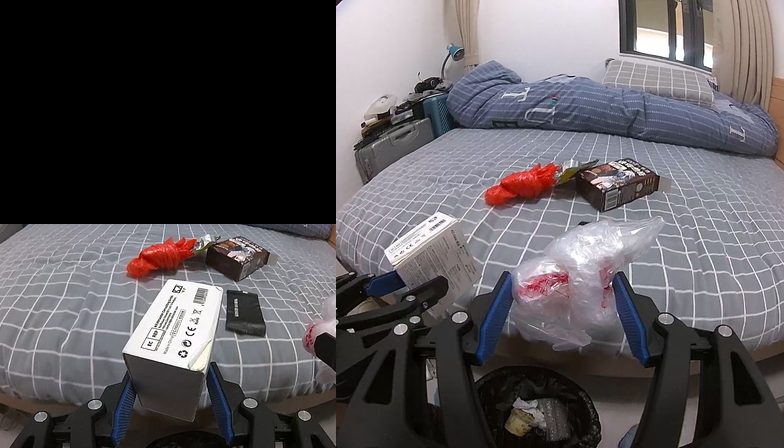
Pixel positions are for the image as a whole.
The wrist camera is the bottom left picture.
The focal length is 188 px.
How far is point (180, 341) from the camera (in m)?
0.087
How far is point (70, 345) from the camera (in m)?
0.219
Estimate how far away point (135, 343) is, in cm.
8.6
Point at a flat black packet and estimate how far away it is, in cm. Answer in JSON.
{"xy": [245, 313], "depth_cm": 27.6}
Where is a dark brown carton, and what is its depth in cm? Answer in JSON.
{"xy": [237, 258], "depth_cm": 34.2}
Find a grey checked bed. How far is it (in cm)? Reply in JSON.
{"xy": [51, 295], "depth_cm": 28.0}
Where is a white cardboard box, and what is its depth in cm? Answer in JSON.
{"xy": [173, 344], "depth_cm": 8.6}
